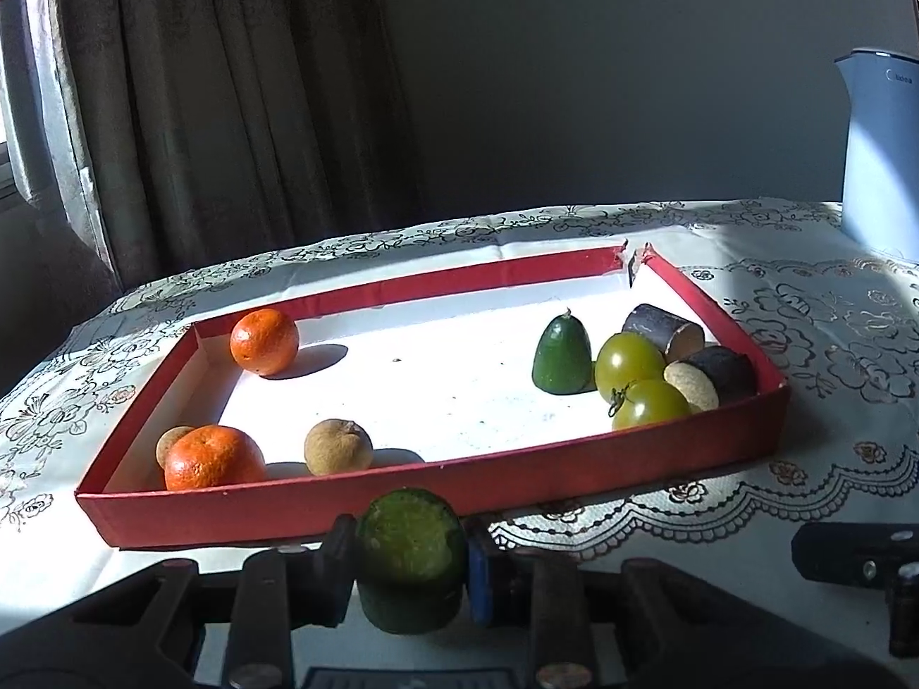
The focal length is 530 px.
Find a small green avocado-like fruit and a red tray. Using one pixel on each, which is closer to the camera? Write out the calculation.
Small green avocado-like fruit: at (564, 358), depth: about 25.3 cm
Red tray: at (293, 507), depth: about 19.5 cm
Compare the depths: 19.5 < 25.3
Closer: red tray
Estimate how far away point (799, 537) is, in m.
0.13
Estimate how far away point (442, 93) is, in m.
1.15
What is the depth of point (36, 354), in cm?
69.5
